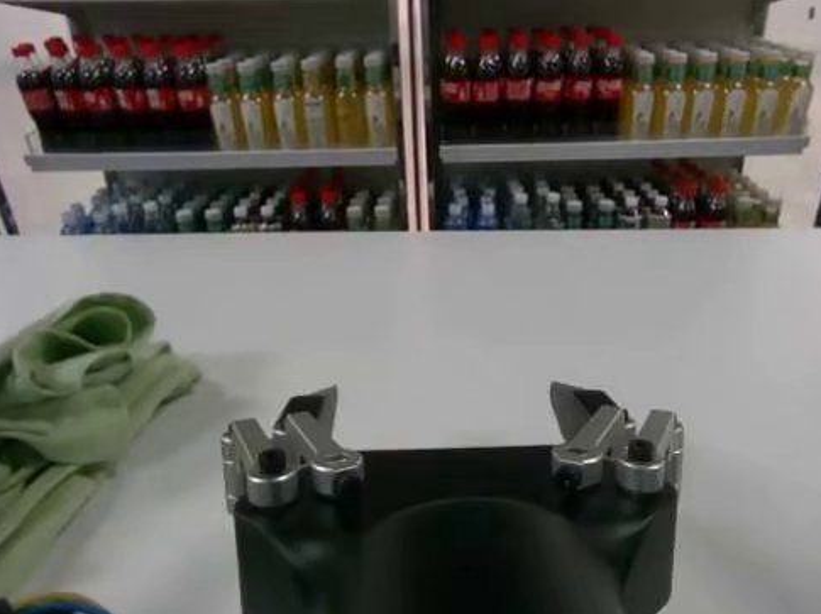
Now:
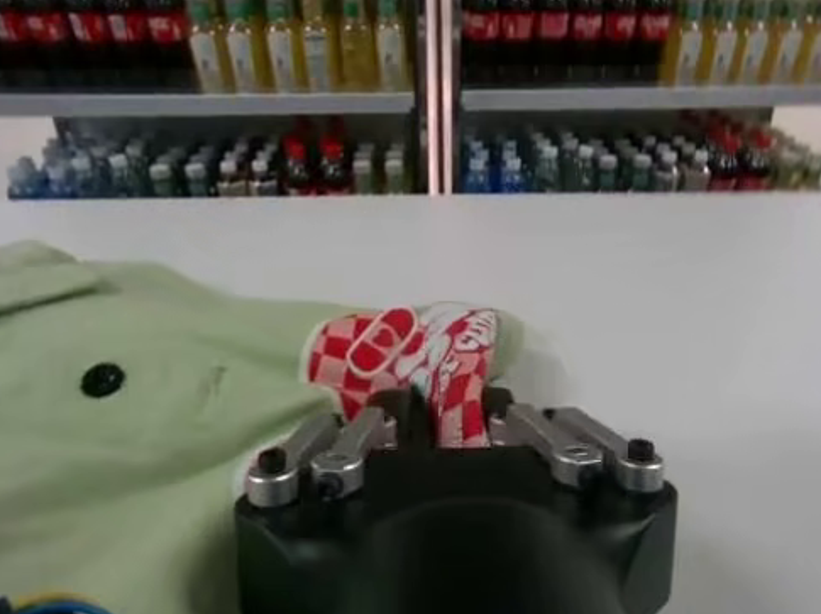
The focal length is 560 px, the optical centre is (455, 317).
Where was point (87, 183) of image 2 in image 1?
[124, 225]
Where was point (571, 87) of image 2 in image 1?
[535, 141]
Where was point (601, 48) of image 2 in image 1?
[562, 108]
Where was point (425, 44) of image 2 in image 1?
[403, 109]
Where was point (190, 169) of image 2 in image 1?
[208, 214]
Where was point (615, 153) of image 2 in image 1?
[583, 198]
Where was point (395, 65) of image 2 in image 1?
[381, 125]
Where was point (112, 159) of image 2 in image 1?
[145, 205]
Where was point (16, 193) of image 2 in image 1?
[66, 232]
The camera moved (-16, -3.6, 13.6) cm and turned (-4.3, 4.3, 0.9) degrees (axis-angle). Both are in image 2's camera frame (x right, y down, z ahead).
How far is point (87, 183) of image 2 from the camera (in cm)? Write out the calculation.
Match in image 1: (124, 225)
Lens distortion: small
With the camera's turn undone = (124, 225) rotated by (4.3, -4.3, -0.9) degrees = (57, 181)
Parallax in x = 57 - 87 = -30 px
Pixels from centre = 57 - 455 = -398 px
Depth = (focal length × move right - pixels from centre × move ahead) / parallax = (560 × (-16) - (-398) × 13.6) / (-30) = (-8960 - (-5412.8)) / (-30) = -3547.2 / (-30) = 118.2 cm
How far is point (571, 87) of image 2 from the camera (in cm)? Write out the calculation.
Match in image 1: (535, 141)
Lens distortion: small
With the camera's turn undone = (535, 141) rotated by (4.3, -4.3, -0.9) degrees = (491, 94)
Parallax in x = 491 - 571 = -80 px
Pixels from centre = 491 - 455 = 36 px
Depth = (focal length × move right - pixels from centre × move ahead) / parallax = (560 × (-16) - 36 × 13.6) / (-80) = (-8960 - 489.6) / (-80) = -9449.6 / (-80) = 118.1 cm
